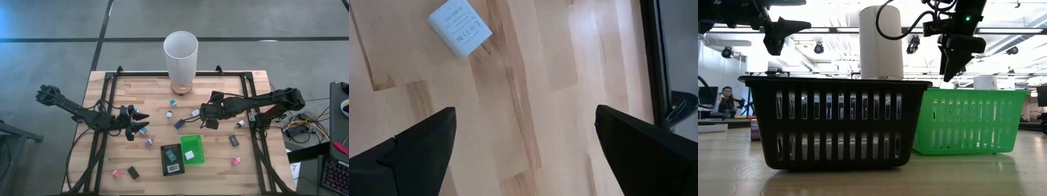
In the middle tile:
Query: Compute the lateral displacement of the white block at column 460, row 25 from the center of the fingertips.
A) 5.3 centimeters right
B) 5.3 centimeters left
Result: B)
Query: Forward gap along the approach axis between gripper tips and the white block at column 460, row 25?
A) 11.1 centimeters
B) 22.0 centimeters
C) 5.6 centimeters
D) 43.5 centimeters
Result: A)
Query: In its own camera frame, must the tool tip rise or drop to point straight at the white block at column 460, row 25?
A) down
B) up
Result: B)
